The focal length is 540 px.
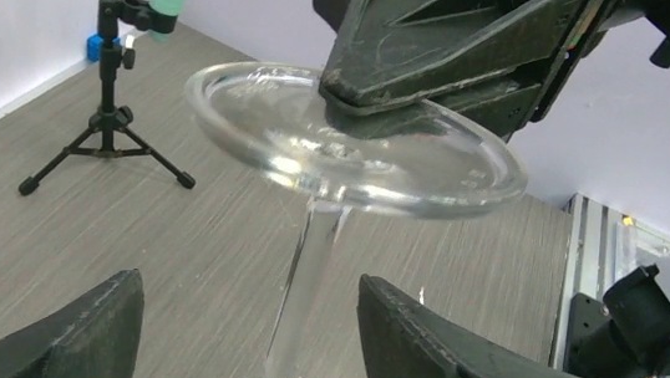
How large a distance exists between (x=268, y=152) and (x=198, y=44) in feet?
2.748

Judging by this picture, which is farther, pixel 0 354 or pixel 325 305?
pixel 325 305

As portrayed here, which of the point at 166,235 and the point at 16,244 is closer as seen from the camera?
the point at 16,244

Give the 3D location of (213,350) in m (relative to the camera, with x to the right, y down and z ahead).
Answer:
(-0.117, 0.155, 0.499)

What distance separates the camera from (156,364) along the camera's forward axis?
47.0 cm

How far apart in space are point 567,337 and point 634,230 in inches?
11.00

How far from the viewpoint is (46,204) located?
55.6cm

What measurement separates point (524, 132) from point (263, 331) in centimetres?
51.3

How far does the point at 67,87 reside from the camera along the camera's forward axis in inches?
27.59

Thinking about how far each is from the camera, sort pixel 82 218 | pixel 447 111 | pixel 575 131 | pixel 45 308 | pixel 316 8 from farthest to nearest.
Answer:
pixel 575 131 → pixel 82 218 → pixel 45 308 → pixel 316 8 → pixel 447 111

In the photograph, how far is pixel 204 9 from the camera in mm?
897

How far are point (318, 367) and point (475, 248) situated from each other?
0.290m

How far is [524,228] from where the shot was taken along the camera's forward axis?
773 mm

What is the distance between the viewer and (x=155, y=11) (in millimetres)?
512

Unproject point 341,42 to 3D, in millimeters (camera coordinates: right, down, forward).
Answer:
(1, -36, 138)

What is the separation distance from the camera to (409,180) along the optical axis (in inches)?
3.93

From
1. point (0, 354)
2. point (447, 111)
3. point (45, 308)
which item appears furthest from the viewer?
point (45, 308)

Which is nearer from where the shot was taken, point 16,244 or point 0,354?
point 0,354

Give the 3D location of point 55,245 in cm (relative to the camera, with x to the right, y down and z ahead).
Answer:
(-29.1, 5.8, 52.3)

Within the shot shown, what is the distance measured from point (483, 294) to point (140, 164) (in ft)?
1.453

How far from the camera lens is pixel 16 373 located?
0.229 feet

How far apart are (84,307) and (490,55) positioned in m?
0.117

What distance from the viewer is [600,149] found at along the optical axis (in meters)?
0.812
